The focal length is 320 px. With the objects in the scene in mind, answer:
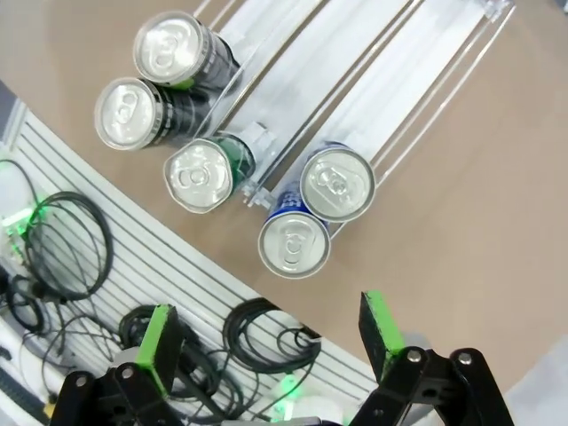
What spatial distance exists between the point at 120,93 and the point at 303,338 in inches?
19.54

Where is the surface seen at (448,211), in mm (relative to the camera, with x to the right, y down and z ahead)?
(195, -11, 349)

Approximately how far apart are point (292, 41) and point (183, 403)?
750 millimetres

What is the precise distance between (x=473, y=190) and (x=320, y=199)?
0.239m

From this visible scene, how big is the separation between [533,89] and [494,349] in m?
0.383

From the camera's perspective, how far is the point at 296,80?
316 millimetres

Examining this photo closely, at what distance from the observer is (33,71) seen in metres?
0.329

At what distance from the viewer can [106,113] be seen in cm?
20.3

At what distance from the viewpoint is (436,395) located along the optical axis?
8.9 centimetres

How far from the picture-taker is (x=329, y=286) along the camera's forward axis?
386 millimetres

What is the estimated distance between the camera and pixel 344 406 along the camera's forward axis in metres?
0.614

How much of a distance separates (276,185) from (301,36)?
0.166m

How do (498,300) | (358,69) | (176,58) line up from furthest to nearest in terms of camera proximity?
(498,300) → (358,69) → (176,58)

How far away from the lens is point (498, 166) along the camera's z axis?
32.8 cm

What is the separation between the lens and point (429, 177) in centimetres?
33.9

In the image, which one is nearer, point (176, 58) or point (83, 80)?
point (176, 58)

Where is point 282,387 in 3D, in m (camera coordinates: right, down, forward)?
(-0.003, 0.342, 0.602)

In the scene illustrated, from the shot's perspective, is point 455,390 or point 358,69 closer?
point 455,390

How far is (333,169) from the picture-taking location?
0.208 m

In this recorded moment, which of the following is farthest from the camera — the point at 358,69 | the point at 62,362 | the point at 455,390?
the point at 62,362

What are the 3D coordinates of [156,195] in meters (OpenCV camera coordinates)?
(-0.154, -0.030, 0.369)

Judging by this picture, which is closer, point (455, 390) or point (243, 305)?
point (455, 390)

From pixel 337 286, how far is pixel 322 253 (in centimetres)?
17.3
